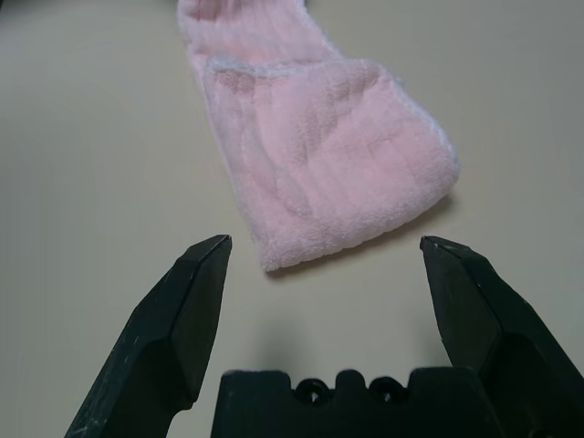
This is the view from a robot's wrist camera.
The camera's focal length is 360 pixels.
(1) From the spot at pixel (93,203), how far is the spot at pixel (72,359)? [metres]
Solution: 0.087 metres.
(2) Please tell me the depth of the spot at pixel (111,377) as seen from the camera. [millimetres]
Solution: 67 millimetres.
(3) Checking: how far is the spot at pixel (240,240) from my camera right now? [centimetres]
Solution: 19.9 centimetres.
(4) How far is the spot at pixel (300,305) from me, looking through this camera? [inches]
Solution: 7.1 inches.
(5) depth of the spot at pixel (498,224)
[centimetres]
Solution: 21.9 centimetres.
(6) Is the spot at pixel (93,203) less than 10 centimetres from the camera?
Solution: No.
